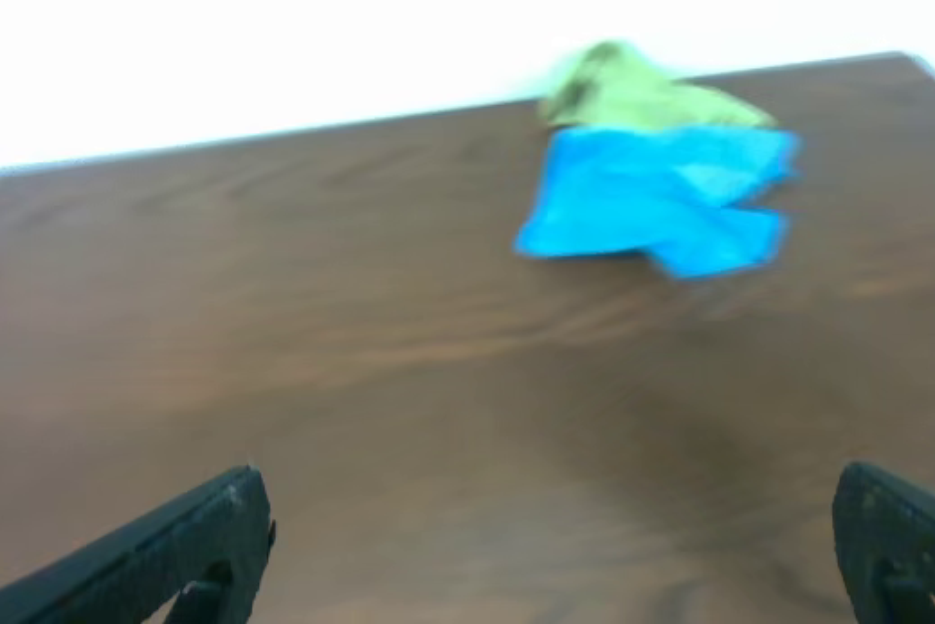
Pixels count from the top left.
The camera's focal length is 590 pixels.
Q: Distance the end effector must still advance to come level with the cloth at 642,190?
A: 16.5 inches along the approach axis.
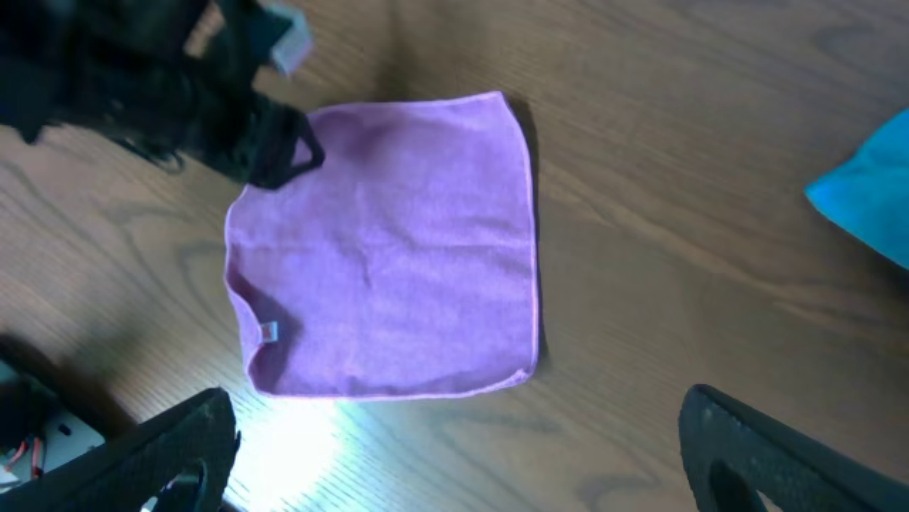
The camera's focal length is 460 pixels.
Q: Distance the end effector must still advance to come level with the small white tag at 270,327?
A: 11.6 inches along the approach axis.
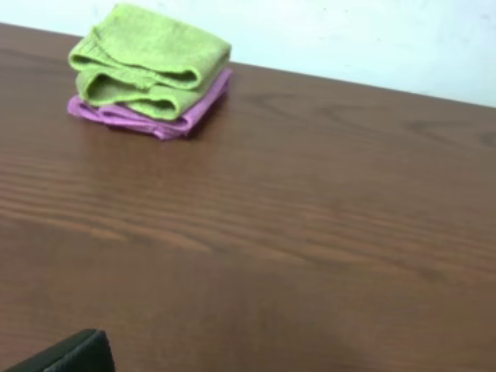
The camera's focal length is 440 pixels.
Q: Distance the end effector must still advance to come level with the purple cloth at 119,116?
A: 12.9 inches along the approach axis.
